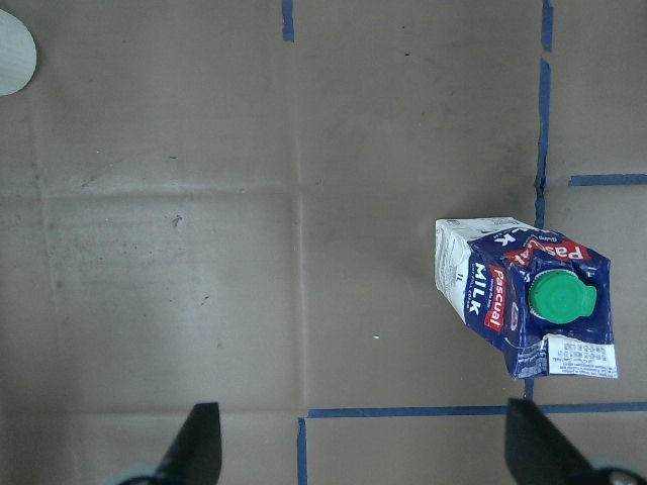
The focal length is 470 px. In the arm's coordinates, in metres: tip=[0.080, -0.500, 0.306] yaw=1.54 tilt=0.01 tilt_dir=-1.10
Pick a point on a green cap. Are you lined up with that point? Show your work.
Green cap: at (560, 298)
Going straight down, the gripper lands at: (342, 268)
Error right in the picture ≈ 0.124 m
Error up in the picture ≈ 0.011 m (as if seen from straight overhead; perspective puts the point's pixel below the landing spot)
Picture right, in the arm's axes = (cos(yaw), sin(yaw)) = (cos(1.54), sin(1.54)) = (0.031, 1.000)
Picture up, in the arm's axes = (-sin(yaw), cos(yaw)) = (-1.000, 0.031)
Move = error right × picture right + error up × picture up = 0.124 × (0.031, 1.000) + 0.011 × (-1.000, 0.031) = (-0.007, 0.124) m
Goal = tip + move = (0.080, -0.500) + (-0.007, 0.124) = (0.073, -0.376) m
Length of the move = √((-0.007)² + 0.124²) = 0.124 m
Lined up (within 0.02 m)? 0.124 ≥ 0.02, so no
